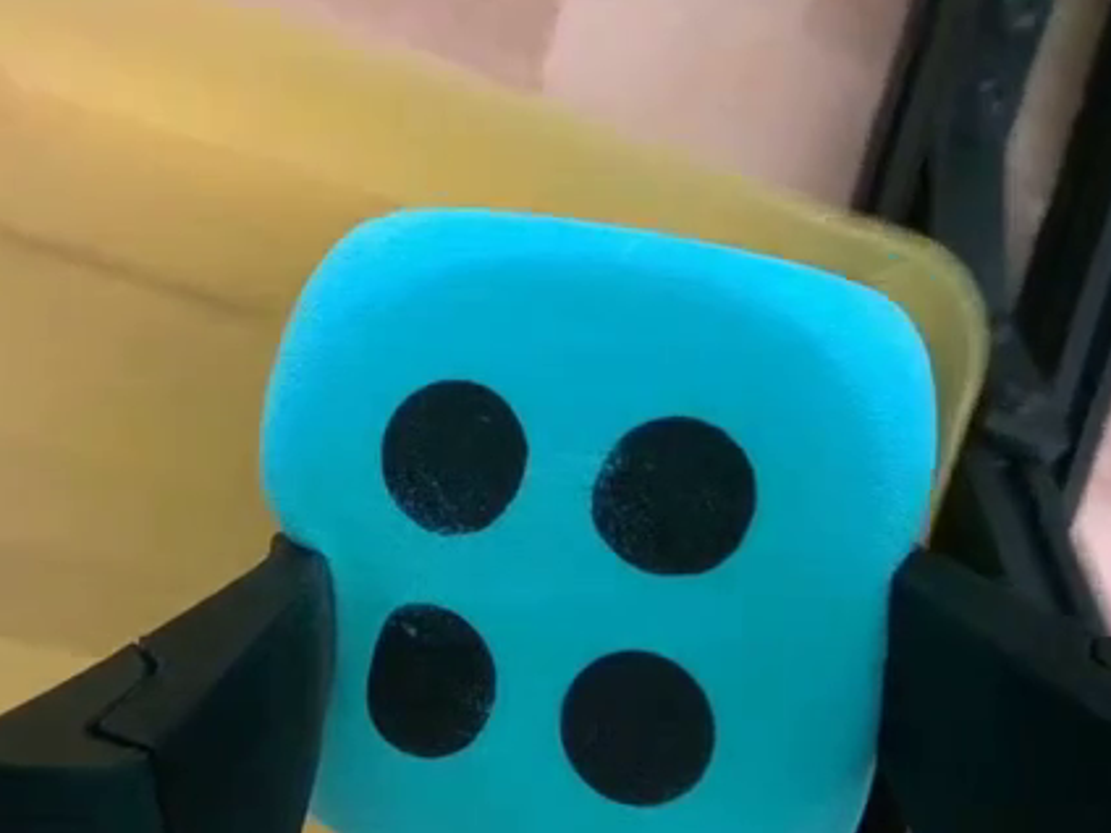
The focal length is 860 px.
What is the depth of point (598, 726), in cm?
9.5
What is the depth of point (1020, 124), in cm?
21.8
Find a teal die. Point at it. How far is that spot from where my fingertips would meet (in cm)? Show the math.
Where the fingertips would meet: at (612, 577), depth ~ 10.9 cm
Teal die: at (596, 582), depth ~ 9.4 cm
Forward = object depth - fingertip depth = 9.4 - 10.9 = -1.5 cm
Right of the fingertips ~ -0.3 cm
Down from the fingertips ~ -0.2 cm
Total distance = sqrt(forward**2 + right**2 + down**2) = sqrt((-1.5)**2 + (-0.3)**2 + (-0.2)**2) = 1.5 cm
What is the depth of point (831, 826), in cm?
9.4
